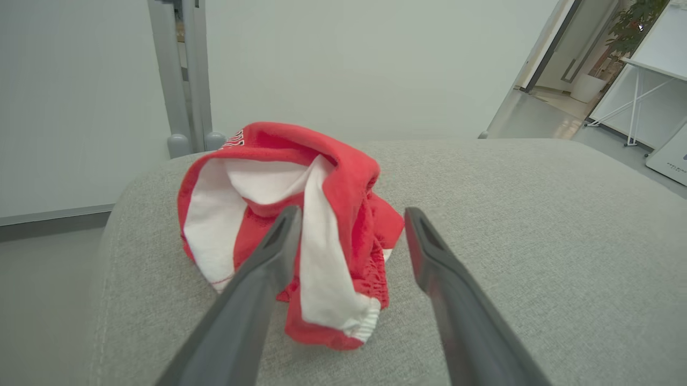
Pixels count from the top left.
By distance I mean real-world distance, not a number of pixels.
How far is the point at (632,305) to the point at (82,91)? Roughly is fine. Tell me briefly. Around 0.79 meters, point to point.
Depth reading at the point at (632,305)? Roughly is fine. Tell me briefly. It's 0.24 meters away.
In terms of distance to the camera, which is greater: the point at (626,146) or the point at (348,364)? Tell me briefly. It's the point at (626,146).
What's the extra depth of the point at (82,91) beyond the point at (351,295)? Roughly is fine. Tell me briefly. My estimate is 0.31 meters.
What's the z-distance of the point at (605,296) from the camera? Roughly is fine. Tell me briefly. I'd say 0.24 meters.
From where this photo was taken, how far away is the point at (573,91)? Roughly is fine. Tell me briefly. Roughly 3.77 meters.
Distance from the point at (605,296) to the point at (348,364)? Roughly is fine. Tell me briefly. Around 0.26 meters.
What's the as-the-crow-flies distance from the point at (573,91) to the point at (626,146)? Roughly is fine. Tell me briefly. Close to 1.64 meters.
